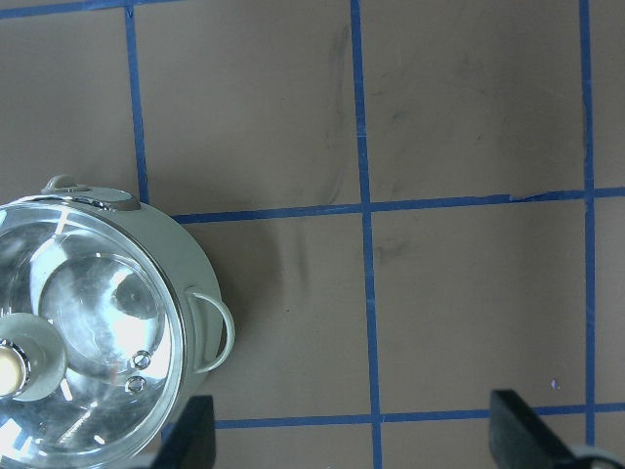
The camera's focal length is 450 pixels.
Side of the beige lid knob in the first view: left.
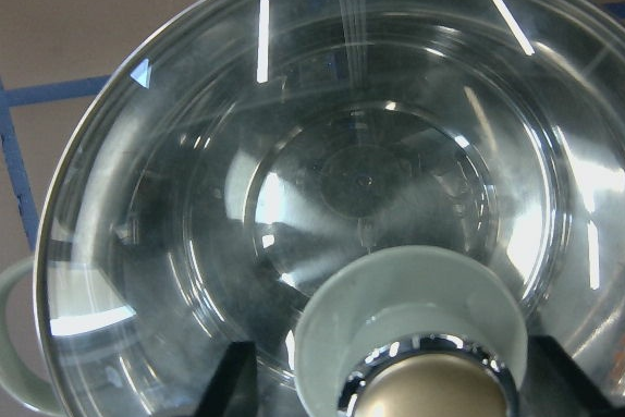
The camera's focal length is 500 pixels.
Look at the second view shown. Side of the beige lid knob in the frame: right.
